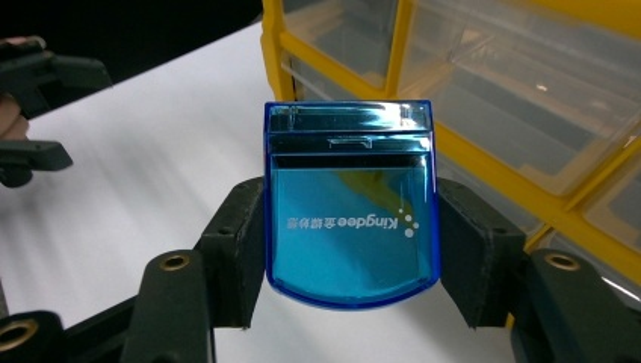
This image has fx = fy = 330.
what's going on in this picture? a black gripper is holding a shiny translucent blue case above a white surface, with a yellow-framed clear plastic drawer unit behind it and part of another gripper off to the left.
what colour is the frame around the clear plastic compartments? the frame is yellow.
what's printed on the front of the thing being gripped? upside-down white kingdee logo
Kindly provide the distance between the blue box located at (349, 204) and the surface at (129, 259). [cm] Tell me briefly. Just about 27.9cm.
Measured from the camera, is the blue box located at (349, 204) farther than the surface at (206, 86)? No
